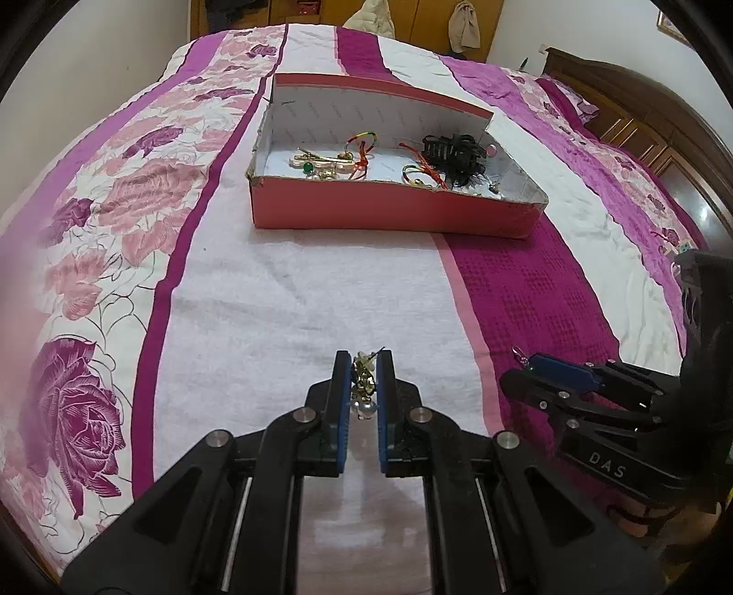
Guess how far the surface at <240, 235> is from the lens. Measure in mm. The camera is 194 millimetres from the surface at <240, 235>.
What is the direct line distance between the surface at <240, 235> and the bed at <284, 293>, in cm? approx 6.4 centimetres
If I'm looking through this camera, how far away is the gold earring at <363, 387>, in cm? 10.9 centimetres or so.
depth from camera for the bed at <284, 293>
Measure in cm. Approximately 17.2 centimetres.
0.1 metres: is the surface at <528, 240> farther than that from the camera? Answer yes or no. Yes
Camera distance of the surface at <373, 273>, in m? 0.192 metres, roughly.
